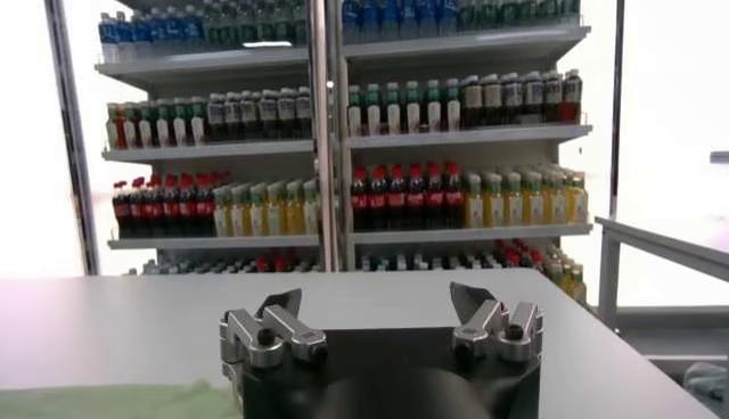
Looking through the camera, the point at column 669, row 359 is about 4.0 ft away.
In camera coordinates, the point at column 664, row 338 has a depth of 6.3 ft.
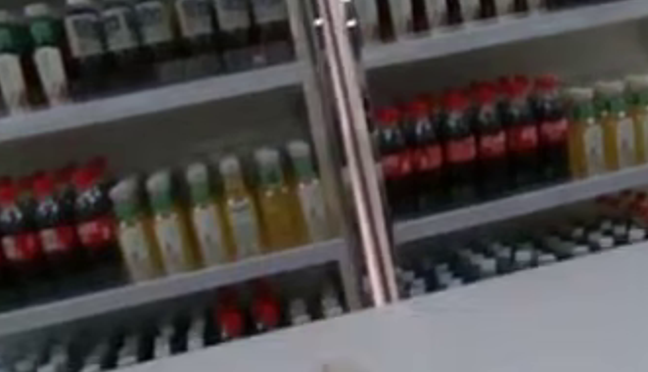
Looking through the camera, the point at column 596, row 79 is about 5.1 ft away.
In camera coordinates, the point at column 335, row 171 has a depth of 4.2 ft.
